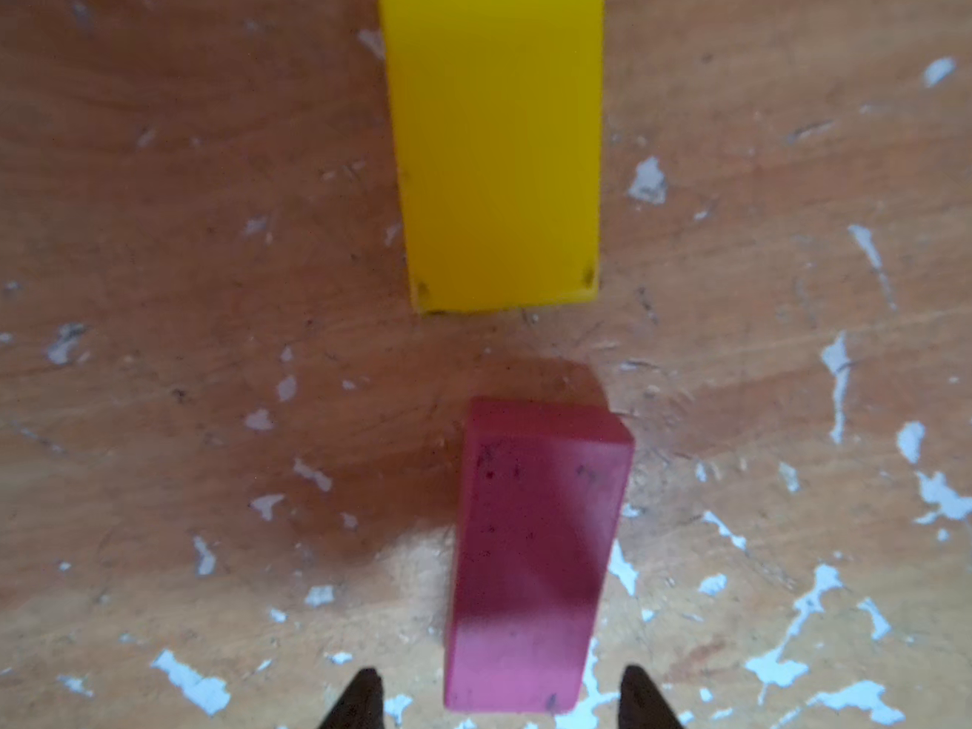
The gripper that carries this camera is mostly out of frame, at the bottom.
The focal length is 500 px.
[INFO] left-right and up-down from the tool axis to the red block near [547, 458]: 0.8 cm to the right, then 4.5 cm up
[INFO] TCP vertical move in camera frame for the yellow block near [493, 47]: up
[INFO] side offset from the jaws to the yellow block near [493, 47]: 0.1 cm to the left
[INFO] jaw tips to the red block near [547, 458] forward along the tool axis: 0.7 cm
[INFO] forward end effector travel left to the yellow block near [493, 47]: 1.4 cm
